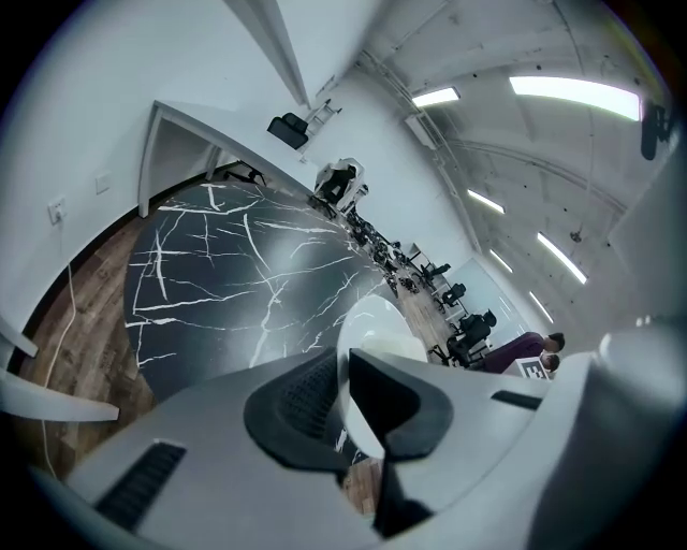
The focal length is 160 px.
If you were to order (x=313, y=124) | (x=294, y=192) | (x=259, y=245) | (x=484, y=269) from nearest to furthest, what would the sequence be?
(x=259, y=245) < (x=294, y=192) < (x=313, y=124) < (x=484, y=269)

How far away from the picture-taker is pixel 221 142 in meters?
0.520

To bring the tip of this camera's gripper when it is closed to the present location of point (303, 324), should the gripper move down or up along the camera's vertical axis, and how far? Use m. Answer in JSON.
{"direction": "down", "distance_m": 0.048}

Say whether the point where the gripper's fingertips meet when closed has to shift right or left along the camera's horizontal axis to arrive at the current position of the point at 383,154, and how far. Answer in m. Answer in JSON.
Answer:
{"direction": "right", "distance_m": 1.053}

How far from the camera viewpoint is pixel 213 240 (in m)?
0.247

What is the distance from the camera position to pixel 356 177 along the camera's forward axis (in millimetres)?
2294

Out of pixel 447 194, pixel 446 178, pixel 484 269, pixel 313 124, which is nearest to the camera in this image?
pixel 313 124

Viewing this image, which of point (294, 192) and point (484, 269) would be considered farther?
point (484, 269)

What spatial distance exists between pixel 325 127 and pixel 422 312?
481.1 centimetres

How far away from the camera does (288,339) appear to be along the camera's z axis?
0.240m

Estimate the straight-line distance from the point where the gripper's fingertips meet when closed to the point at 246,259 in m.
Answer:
0.263

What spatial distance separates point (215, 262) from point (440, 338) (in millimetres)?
4049

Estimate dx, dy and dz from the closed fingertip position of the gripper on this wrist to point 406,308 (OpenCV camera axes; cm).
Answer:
(116.0, 67.9, 268.4)

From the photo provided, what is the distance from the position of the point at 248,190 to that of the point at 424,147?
16.361ft

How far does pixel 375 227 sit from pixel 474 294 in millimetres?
4167

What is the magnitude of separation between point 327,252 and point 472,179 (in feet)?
18.624

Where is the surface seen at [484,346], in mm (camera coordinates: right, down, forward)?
(3966, 2168, 3389)

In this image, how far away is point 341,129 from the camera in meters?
3.159

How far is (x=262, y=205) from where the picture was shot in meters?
0.423

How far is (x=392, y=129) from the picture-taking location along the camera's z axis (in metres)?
3.204

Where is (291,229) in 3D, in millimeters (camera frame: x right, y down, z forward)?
(-149, -116, 456)

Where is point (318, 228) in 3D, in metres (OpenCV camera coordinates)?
(-0.090, -0.152, 0.591)

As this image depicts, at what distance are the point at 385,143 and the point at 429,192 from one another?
1947 mm

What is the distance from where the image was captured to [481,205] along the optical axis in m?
4.131

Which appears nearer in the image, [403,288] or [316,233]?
[316,233]

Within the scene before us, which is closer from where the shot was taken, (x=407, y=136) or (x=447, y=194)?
(x=407, y=136)

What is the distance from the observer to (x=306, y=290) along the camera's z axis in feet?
1.122
